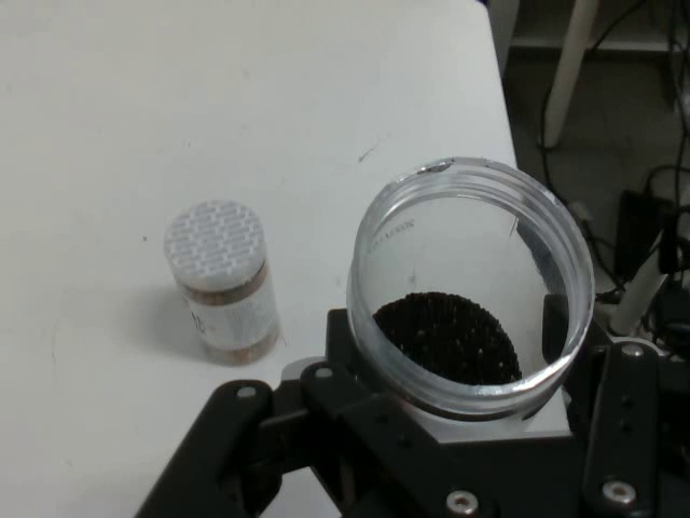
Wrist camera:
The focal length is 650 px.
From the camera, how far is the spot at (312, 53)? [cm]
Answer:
~71.7 cm.
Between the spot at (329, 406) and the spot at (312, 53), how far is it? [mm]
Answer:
~641 mm.
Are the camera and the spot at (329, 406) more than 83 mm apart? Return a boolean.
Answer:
True
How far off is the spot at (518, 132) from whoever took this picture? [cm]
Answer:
~141.0 cm.
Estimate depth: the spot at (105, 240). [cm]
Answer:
~56.8 cm.
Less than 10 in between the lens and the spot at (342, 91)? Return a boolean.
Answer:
False
